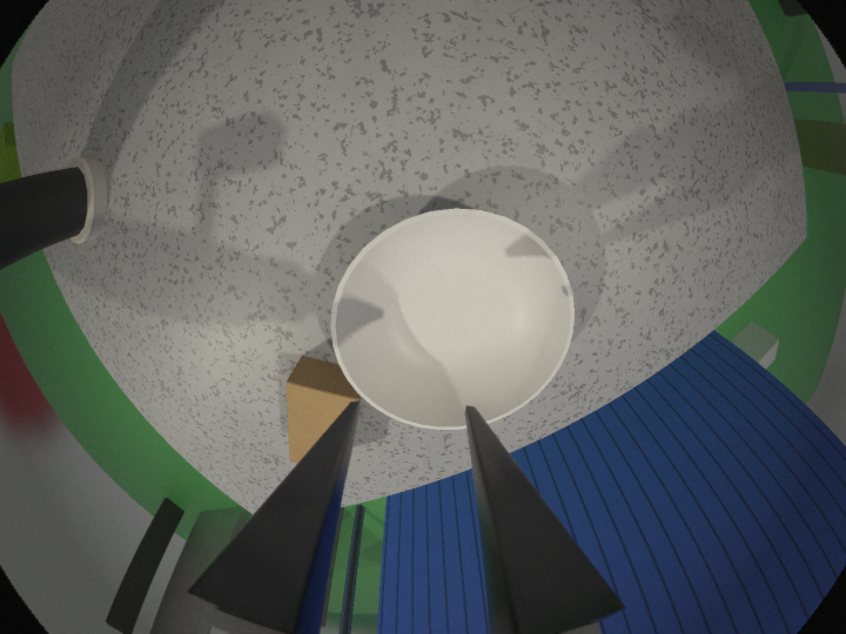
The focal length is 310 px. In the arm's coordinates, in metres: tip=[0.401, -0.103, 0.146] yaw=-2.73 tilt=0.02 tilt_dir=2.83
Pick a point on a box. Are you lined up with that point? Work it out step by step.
Box: at (315, 403)
Spot straight below the gripper: (414, 319)
Gap right in the picture ≈ -0.069 m
Gap up in the picture ≈ -0.054 m
Picture right, in the arm's axes = (cos(yaw), sin(yaw)) = (cos(-2.73), sin(-2.73)) = (-0.916, -0.400)
Picture up, in the arm's axes = (-sin(yaw), cos(yaw)) = (0.400, -0.916)
Move = gap right × picture right + gap up × picture up = -0.069 × (-0.916, -0.400) + (-0.054) × (0.400, -0.916) = (0.042, 0.077) m
Goal = tip + move = (0.401, -0.103) + (0.042, 0.077) = (0.443, -0.026) m
Length of the move = √(0.042² + 0.077²) = 0.088 m
Lined up (within 0.02 m)? 0.088 ≥ 0.02, so no
